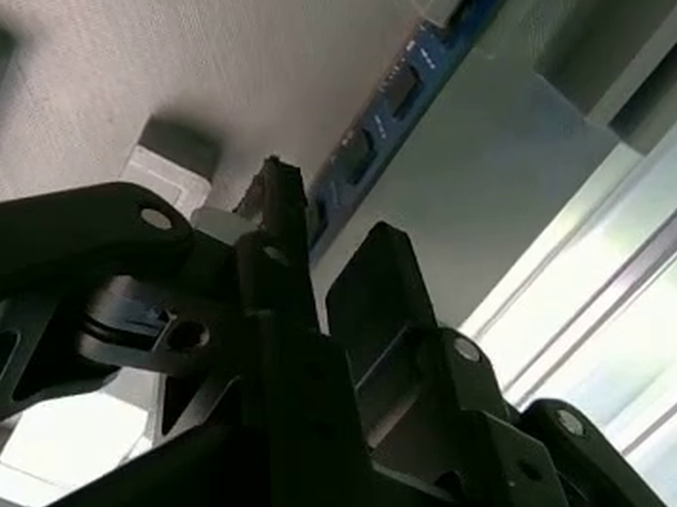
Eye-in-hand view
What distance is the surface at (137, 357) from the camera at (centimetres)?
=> Around 11.2 cm
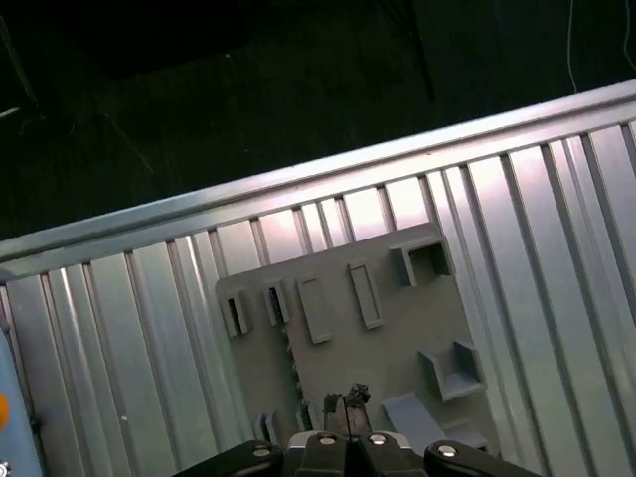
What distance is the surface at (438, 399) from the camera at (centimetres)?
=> Around 35.0 cm
